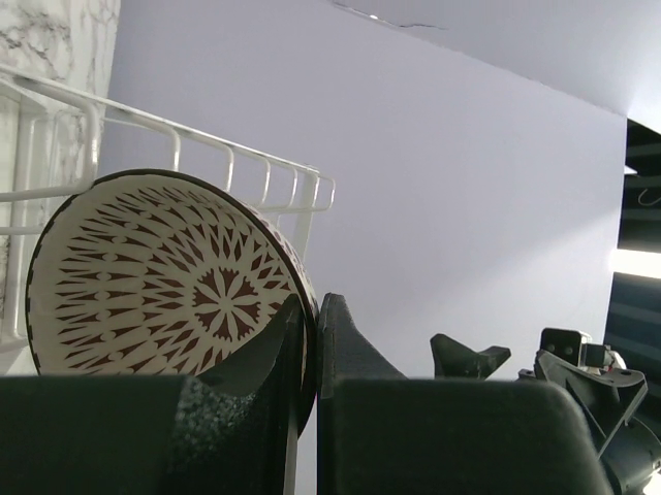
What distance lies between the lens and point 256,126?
57.6 cm

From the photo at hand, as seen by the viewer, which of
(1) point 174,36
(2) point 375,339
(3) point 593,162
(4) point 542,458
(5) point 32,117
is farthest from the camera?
(3) point 593,162

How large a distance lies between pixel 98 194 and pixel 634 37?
80.9cm

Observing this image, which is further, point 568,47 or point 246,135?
point 568,47

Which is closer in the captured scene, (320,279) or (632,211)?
(320,279)

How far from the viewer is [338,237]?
0.631 m

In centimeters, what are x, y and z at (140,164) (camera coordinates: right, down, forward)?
(-25.4, -11.6, 52.9)

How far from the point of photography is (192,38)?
0.533 m

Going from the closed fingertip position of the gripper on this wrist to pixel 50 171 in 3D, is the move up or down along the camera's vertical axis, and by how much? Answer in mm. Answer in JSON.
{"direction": "up", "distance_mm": 81}

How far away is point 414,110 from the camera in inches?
25.75

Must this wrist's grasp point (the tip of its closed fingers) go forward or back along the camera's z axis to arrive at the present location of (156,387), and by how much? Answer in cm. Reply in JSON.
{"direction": "back", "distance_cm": 11.5}

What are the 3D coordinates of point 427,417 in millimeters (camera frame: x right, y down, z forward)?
(7, 13, 32)

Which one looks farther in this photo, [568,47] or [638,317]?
[638,317]

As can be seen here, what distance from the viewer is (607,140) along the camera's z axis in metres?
0.793

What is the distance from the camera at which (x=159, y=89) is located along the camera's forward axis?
0.526 metres

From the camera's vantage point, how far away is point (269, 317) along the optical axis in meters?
0.167

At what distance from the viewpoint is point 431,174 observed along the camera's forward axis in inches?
26.48

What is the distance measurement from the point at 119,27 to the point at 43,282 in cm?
47.2

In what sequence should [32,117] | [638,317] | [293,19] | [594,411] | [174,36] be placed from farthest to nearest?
1. [638,317]
2. [293,19]
3. [174,36]
4. [594,411]
5. [32,117]

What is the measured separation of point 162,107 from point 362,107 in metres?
0.287

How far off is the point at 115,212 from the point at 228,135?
444 mm

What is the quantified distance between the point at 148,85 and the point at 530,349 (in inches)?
30.35

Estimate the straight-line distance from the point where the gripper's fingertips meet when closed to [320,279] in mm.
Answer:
479

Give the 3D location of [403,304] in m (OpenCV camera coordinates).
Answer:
(0.114, 0.086, 0.674)

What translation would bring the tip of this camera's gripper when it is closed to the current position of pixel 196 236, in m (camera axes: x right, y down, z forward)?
(-0.048, -0.025, 0.014)

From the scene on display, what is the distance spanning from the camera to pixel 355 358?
0.086m

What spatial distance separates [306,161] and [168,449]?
59.5cm
